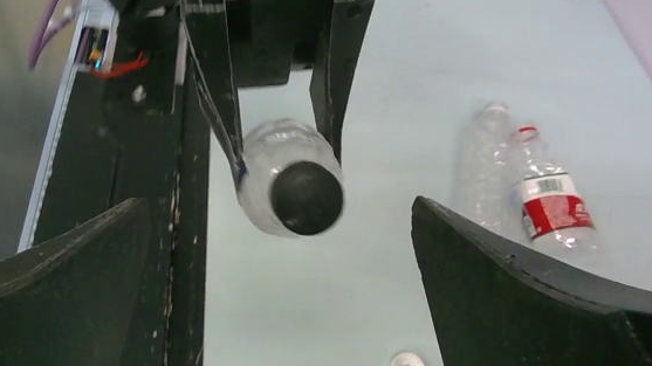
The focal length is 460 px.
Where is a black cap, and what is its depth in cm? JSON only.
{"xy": [307, 198], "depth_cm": 18.7}
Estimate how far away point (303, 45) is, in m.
0.279
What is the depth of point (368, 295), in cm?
43.8
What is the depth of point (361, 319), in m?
0.424
